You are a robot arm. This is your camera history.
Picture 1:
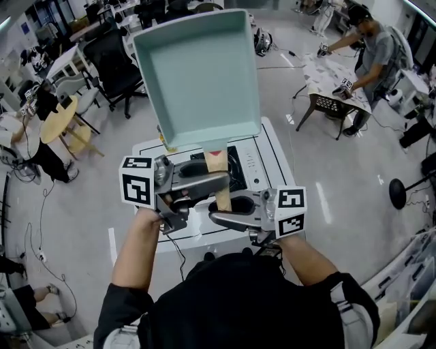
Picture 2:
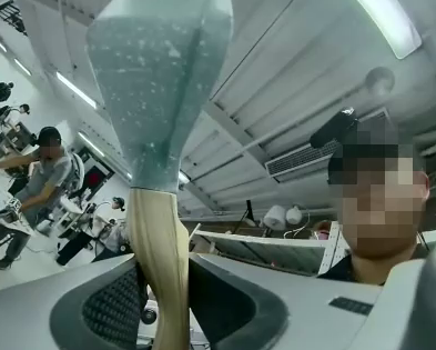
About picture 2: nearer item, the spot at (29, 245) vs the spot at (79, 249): the spot at (29, 245)
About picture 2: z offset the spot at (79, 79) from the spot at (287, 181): 0.3 m
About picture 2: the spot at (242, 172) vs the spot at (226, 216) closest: the spot at (242, 172)
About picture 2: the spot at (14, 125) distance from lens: 2.0 m
